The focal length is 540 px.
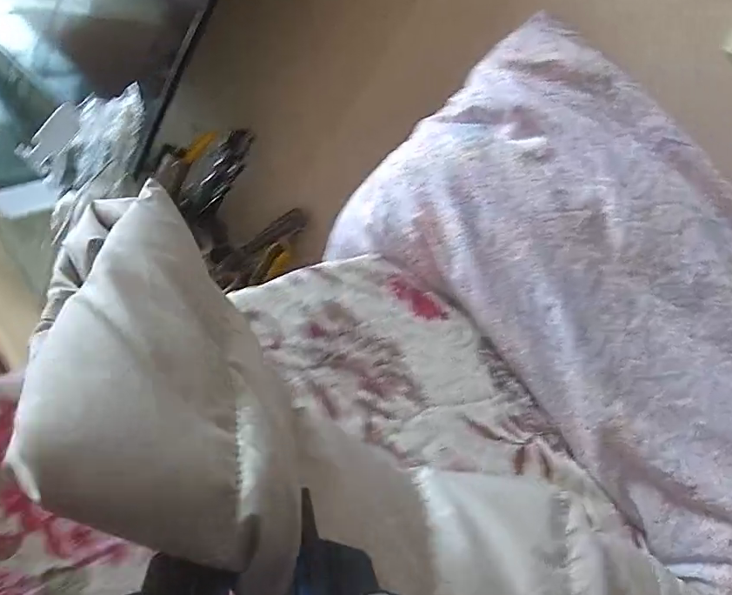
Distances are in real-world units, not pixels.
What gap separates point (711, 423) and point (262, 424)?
0.49 metres

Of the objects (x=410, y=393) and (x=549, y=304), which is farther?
(x=549, y=304)

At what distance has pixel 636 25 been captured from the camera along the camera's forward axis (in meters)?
0.52

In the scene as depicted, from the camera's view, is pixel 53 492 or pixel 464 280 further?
pixel 464 280

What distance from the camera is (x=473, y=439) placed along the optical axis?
377 millimetres

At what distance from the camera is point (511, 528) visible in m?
0.26

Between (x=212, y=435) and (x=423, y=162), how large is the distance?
0.46 m

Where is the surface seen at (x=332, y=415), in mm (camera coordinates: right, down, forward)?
(-19, 69, 308)

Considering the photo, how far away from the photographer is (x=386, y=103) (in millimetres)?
707

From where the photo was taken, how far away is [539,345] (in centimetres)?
46.2

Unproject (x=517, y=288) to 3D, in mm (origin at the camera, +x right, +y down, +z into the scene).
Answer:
(137, -11, 468)

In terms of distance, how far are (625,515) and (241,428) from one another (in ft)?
1.55

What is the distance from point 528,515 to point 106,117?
71.9cm

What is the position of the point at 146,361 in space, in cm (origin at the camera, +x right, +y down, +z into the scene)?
(-3.9, 1.1, 8.8)

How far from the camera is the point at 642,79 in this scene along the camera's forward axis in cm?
53.6

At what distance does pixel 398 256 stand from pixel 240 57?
0.51 meters

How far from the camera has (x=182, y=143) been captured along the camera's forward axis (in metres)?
0.86

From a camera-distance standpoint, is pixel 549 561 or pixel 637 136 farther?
pixel 637 136

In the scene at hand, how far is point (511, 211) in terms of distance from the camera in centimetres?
47.5

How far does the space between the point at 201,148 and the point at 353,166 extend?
0.781ft

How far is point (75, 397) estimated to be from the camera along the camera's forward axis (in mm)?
75

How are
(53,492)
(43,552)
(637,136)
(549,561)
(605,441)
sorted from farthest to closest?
(637,136) > (605,441) > (549,561) > (43,552) > (53,492)

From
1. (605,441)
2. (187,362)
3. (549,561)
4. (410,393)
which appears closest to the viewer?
(187,362)
